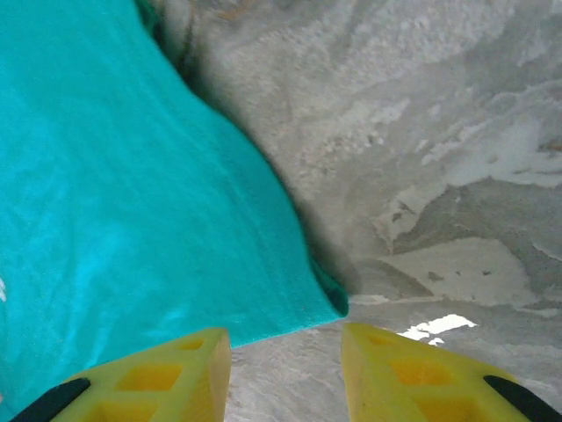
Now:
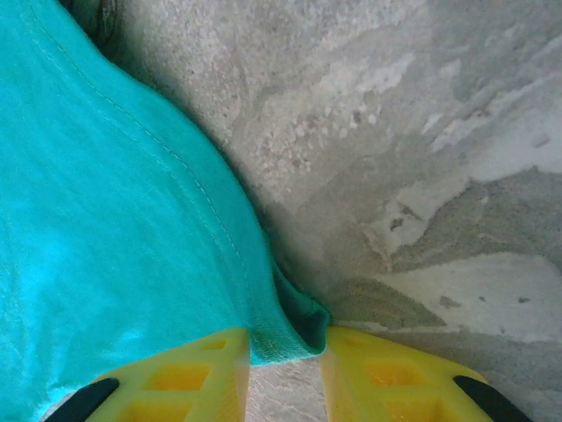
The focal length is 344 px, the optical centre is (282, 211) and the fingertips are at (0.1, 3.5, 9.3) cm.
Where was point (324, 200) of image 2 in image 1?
[344, 198]
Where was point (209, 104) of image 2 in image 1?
[261, 126]
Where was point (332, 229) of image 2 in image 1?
[349, 221]
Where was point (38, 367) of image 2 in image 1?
[75, 353]
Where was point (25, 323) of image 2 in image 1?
[72, 308]
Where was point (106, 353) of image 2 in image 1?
[148, 332]
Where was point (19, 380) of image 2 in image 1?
[53, 366]
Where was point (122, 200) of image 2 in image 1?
[182, 199]
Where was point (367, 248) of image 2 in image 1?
[375, 235]
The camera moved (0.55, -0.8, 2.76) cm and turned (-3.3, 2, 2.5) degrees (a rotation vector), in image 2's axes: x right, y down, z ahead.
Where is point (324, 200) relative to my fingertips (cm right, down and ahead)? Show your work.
Same point in image 1: (344, 198)
Lens distortion: small
Corrected for the turn = (344, 198) rotated by (3.3, -2, -2.5) degrees = (331, 176)
Shift in y = 176 - 200 = -24 px
Pixels from centre = 176 - 211 = -35 px
Depth = (focal length * move down - pixels from centre * move ahead) / shift = (344 * (-0.8) - (-35) * 2.76) / (-24) = (-275.2 - (-96.6)) / (-24) = -178.6 / (-24) = 7.4 cm
Right of the camera = (x - centre x) * depth / focal length = (324 - 282) * 7.4 / 344 = 0.9 cm
Down from the camera = (y - centre y) * depth / focal length = (200 - 211) * 7.4 / 344 = -0.2 cm
From the fingertips = (right, down, depth) - fingertips = (0.9, -0.2, 7.4) - (0.1, 3.5, 9.3) = (0.8, -3.7, -1.9) cm
Would the fingertips close on that exact spot? no
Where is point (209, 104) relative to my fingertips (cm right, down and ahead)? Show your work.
Same point in image 1: (261, 126)
Lens distortion: small
Corrected for the turn = (261, 126) rotated by (3.3, -2, -2.5) degrees = (244, 106)
Shift in x = 244 - 209 = 35 px
Pixels from centre = 244 - 282 = -38 px
Depth = (focal length * move right - pixels from centre * move ahead) / shift = (344 * 0.55 - (-38) * 2.76) / 35 = (189.2 - (-104.88)) / 35 = 294.08 / 35 = 8.4 cm
Right of the camera = (x - centre x) * depth / focal length = (209 - 282) * 8.4 / 344 = -1.8 cm
Down from the camera = (y - centre y) * depth / focal length = (104 - 211) * 8.4 / 344 = -2.6 cm
From the fingertips = (right, down, depth) - fingertips = (-1.8, -2.6, 8.4) - (0.1, 3.5, 9.3) = (-1.9, -6.1, -0.9) cm
Would the fingertips close on that exact spot? no
